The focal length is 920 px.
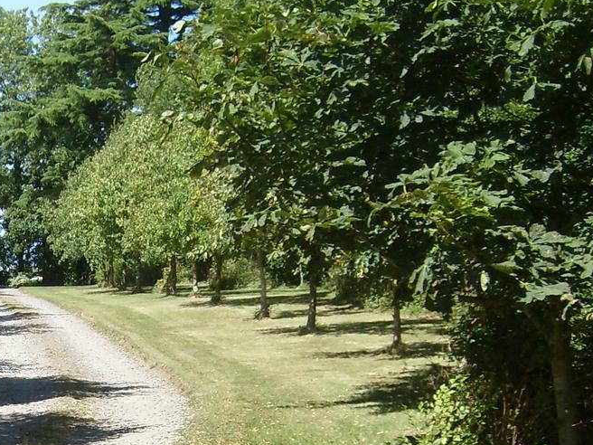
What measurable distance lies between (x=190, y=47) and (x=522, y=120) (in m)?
2.90

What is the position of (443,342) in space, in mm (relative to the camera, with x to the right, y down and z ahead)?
(3355, 2745, 21253)

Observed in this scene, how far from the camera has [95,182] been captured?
4428cm

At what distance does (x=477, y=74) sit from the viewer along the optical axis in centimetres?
786

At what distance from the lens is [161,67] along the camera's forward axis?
29.3ft

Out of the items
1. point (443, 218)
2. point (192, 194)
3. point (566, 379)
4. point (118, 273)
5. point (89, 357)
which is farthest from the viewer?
point (118, 273)

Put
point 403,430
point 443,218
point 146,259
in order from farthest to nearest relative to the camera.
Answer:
point 146,259 → point 403,430 → point 443,218

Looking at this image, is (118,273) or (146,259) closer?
(146,259)

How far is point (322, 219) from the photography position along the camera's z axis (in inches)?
287

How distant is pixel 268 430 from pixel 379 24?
278 inches

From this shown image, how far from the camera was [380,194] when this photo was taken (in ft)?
25.8

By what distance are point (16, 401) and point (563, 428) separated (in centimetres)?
1103

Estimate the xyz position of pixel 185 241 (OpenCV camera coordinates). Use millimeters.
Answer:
(-4087, 714, 33878)

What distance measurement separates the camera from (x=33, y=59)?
60.7m

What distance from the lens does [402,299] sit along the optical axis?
10282 mm

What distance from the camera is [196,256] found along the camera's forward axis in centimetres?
3400

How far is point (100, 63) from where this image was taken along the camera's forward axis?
197ft

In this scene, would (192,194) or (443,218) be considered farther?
(192,194)

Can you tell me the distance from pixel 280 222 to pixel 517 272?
2167 mm

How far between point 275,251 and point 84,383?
461 centimetres

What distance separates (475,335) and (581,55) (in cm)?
285

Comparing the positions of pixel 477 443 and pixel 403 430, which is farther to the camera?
pixel 403 430

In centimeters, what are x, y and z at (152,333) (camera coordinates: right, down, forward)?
(-406, 312, 2571)
